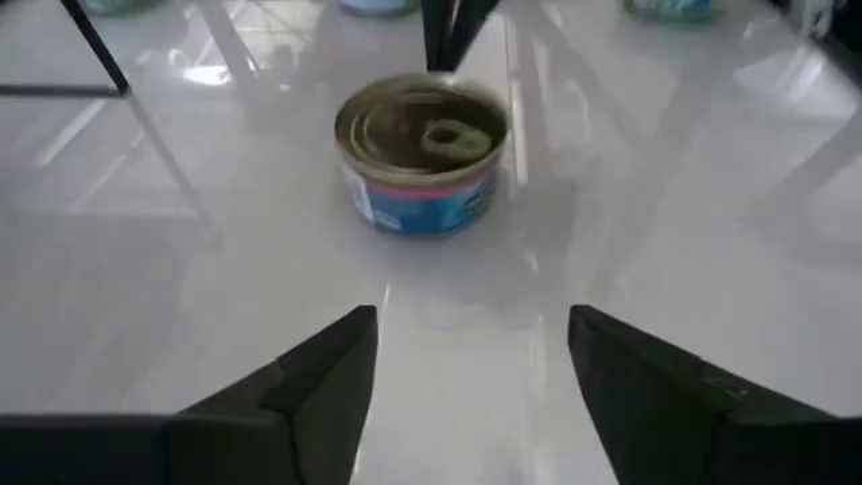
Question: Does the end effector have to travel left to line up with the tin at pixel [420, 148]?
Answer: Yes.

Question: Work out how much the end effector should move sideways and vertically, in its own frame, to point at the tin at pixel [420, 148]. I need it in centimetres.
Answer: You'd move 1.7 centimetres to the left and 3.0 centimetres up.

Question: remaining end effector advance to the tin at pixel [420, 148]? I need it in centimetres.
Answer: 10.9 centimetres from the fingertips.

